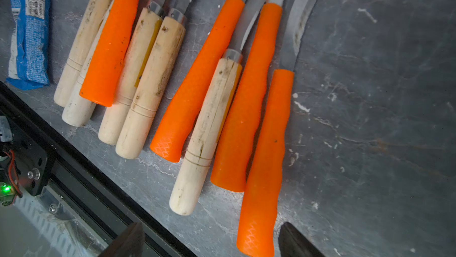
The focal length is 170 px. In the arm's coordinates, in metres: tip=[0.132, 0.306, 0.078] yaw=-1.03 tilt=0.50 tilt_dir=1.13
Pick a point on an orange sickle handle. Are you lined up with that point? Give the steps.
Orange sickle handle: at (236, 143)
Where the gripper would land: (231, 195)
Error right in the picture: about 0.004 m
Error up in the picture: about 0.042 m
Picture right, in the arm's axes = (cos(yaw), sin(yaw)) = (cos(-1.03), sin(-1.03)) = (0.515, -0.857)
Picture up, in the arm's axes = (-sin(yaw), cos(yaw)) = (0.857, 0.515)
Move = error right * picture right + error up * picture up = 0.004 * (0.515, -0.857) + 0.042 * (0.857, 0.515) = (0.038, 0.018) m
New position = tip + move = (0.132, 0.306) + (0.038, 0.018) = (0.170, 0.324) m
Length of the move = sqrt(0.038^2 + 0.018^2) = 0.042 m
Lined up (within 0.02 m)? 0.042 >= 0.02, so no
